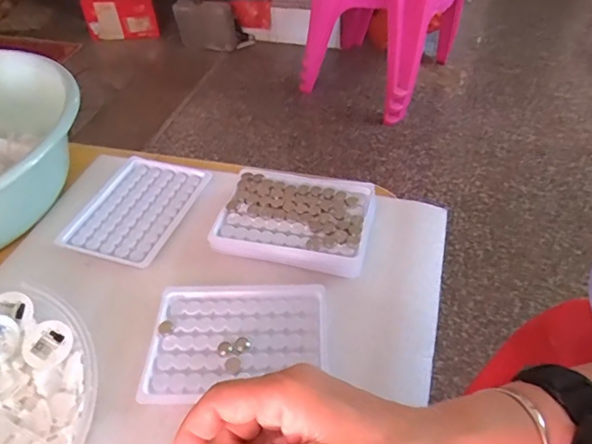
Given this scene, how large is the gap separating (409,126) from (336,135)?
0.278 metres

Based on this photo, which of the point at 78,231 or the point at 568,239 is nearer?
the point at 78,231

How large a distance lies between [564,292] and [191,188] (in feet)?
3.733

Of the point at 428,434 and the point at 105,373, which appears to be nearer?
the point at 428,434

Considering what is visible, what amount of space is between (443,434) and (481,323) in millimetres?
1049

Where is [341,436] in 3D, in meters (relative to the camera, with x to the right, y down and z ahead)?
(0.021, 0.098, 0.223)

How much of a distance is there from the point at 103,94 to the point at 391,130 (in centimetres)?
116.8

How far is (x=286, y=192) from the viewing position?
44.2 cm

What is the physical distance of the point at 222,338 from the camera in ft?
1.187

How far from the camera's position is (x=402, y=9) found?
1522 mm

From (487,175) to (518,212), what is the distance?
0.572 ft

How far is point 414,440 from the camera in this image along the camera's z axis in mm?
230

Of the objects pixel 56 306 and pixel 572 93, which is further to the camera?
pixel 572 93

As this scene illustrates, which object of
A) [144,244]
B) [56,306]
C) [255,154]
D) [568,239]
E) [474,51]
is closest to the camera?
[56,306]

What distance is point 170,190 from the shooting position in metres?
0.483

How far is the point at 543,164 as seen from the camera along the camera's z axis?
164.7 centimetres

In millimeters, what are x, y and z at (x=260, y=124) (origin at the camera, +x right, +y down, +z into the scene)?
(-137, -371, 1849)

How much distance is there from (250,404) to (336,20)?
1968 mm

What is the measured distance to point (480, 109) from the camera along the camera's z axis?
1.900m

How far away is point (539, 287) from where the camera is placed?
50.08 inches

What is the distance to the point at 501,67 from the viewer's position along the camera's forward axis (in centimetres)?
210.4

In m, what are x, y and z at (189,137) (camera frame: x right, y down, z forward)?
(-0.403, -0.320, 1.843)

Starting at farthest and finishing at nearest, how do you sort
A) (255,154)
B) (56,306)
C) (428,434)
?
(255,154) → (56,306) → (428,434)
